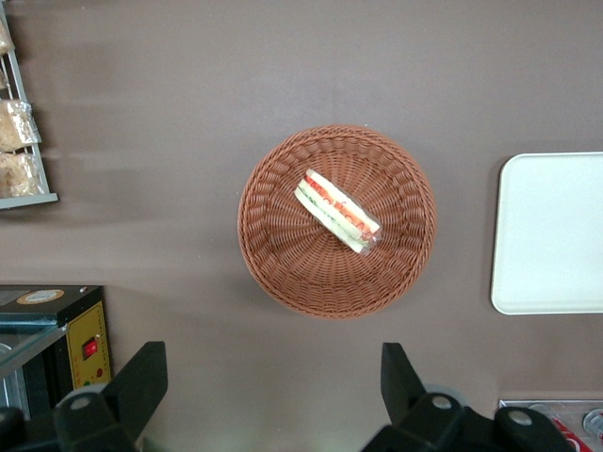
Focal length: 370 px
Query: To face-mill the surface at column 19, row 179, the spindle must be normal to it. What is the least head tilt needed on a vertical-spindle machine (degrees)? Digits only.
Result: 19
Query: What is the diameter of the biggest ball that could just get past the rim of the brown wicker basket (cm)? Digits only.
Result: 27.5
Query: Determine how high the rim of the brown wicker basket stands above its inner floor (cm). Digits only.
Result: 4.7
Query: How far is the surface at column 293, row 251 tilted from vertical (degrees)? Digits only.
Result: 89
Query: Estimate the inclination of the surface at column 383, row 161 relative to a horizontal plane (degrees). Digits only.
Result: 61
